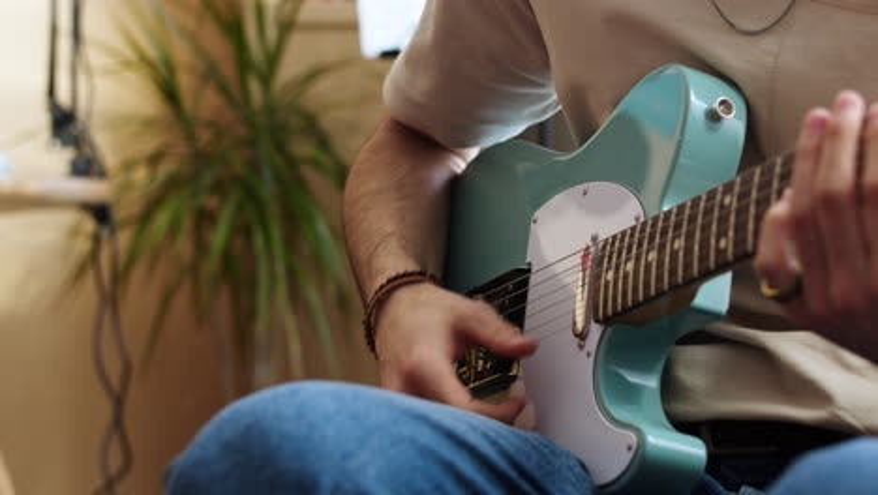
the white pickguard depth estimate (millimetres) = 1020
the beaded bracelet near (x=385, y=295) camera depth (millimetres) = 1159
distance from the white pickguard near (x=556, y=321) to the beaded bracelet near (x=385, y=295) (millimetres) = 190
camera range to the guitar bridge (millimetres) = 1077
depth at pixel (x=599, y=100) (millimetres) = 1121
